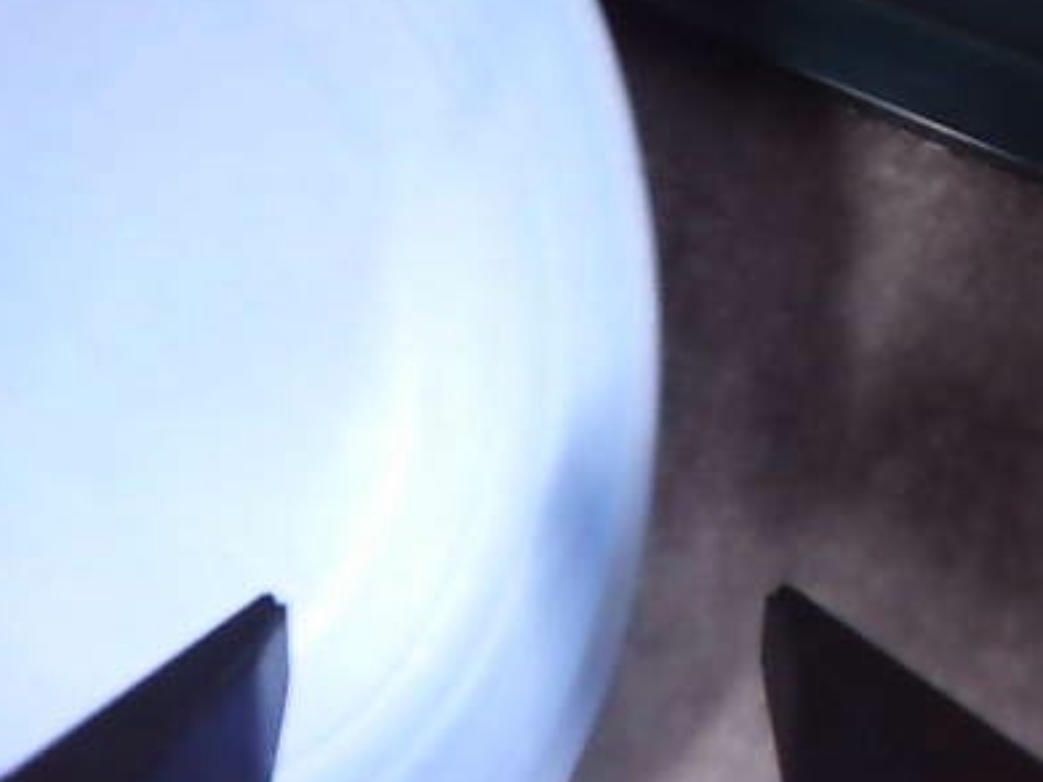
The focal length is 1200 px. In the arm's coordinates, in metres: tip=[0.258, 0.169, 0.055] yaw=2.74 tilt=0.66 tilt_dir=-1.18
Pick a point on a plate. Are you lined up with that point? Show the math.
Plate: at (153, 249)
Going straight down, the gripper lands at: (580, 614)
Offset right in the image ~ -0.073 m
Offset up in the image ~ 0.046 m
Image right, in the arm's axes = (cos(yaw), sin(yaw)) = (cos(2.74), sin(2.74)) = (-0.920, 0.391)
Image up, in the arm's axes = (-sin(yaw), cos(yaw)) = (-0.391, -0.920)
Move = offset right * image right + offset up * image up = -0.073 * (-0.920, 0.391) + 0.046 * (-0.391, -0.920) = (0.049, -0.071) m
Goal = tip + move = (0.258, 0.169) + (0.049, -0.071) = (0.307, 0.098) m
Distance to move = sqrt(0.049**2 + (-0.071)**2) = 0.086 m
Lined up (within 0.02 m)? 0.086 >= 0.02, so no
